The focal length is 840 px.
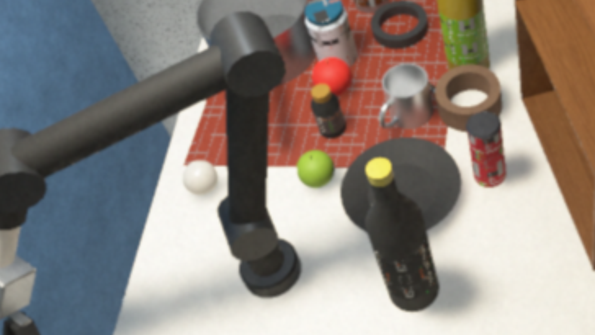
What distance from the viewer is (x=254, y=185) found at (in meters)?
1.121

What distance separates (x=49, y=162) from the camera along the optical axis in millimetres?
1038

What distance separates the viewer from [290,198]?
139.9 cm

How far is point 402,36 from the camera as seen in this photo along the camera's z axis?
1.522 meters

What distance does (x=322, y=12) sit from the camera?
1.452 metres

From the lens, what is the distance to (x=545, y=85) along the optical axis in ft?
4.502

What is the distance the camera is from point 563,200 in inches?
49.75

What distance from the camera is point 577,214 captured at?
1234 millimetres
